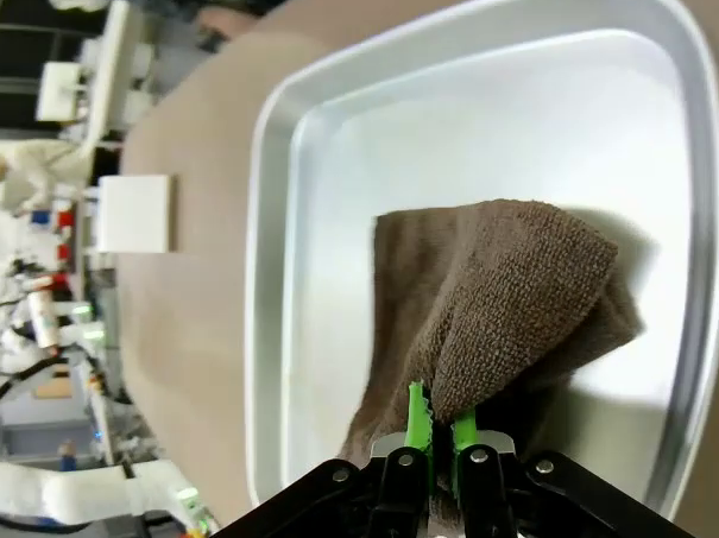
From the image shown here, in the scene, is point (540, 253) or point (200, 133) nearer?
point (540, 253)

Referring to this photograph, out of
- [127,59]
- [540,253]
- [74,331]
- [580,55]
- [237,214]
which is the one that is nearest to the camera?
[540,253]

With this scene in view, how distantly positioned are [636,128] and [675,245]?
0.05m

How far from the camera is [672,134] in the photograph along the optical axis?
0.13 meters

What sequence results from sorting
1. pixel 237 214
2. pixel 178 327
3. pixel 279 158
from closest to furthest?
pixel 279 158 < pixel 237 214 < pixel 178 327

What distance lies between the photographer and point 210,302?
1.452ft

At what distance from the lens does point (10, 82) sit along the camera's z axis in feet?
10.98

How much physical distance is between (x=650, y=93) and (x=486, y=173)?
0.280 feet

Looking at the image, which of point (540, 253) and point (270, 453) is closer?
point (540, 253)

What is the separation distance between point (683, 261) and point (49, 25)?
5.64 meters

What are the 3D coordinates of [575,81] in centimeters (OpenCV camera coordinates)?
(9.2, -8.0, 15.7)

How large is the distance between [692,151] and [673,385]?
0.285 feet

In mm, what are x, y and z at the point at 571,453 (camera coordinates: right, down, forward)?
(90, 77, 158)

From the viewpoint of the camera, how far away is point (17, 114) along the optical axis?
3.53 meters

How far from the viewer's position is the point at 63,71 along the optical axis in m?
3.44

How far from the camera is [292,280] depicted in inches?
12.51

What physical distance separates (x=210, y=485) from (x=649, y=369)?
0.51 meters

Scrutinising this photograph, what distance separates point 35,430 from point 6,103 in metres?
3.67

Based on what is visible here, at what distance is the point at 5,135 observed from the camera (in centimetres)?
350.5

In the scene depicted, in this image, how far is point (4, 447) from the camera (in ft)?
10.78

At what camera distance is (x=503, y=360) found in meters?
0.12

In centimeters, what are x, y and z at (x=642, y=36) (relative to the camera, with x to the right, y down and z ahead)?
(11.4, -9.5, 13.1)

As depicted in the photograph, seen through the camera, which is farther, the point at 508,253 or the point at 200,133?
the point at 200,133
